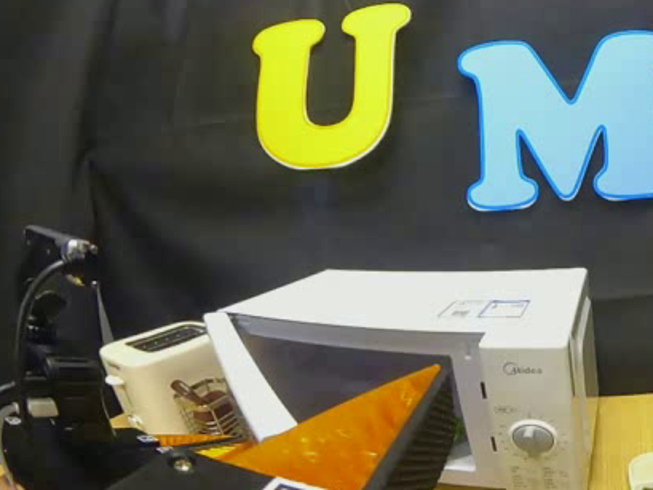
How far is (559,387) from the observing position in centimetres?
40.9

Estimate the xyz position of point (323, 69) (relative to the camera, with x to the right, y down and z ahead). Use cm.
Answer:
(-2.3, -34.9, 88.9)

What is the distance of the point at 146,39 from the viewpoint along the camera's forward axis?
1.094 meters

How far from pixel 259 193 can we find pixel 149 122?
355mm

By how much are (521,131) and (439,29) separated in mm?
253

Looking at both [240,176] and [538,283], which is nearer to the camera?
[538,283]

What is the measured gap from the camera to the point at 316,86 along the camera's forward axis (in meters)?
0.897

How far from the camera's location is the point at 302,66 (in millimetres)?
903

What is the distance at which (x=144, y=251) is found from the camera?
3.675 ft

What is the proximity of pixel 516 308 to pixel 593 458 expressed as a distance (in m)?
0.250

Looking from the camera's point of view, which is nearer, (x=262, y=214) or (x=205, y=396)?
(x=205, y=396)

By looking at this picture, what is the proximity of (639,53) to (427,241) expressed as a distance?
49.6 centimetres

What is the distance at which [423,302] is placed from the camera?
61.3 cm

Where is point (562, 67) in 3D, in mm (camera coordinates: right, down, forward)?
(359, -319, 694)

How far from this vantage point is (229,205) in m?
1.001

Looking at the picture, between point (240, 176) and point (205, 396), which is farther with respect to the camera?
point (240, 176)

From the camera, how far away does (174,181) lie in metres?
1.057

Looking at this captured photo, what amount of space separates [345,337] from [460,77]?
1.696 ft

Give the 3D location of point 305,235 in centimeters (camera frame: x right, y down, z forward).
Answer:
(-3.8, -1.8, 93.5)

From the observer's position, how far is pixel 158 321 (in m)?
1.137

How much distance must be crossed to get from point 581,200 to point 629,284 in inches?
6.76
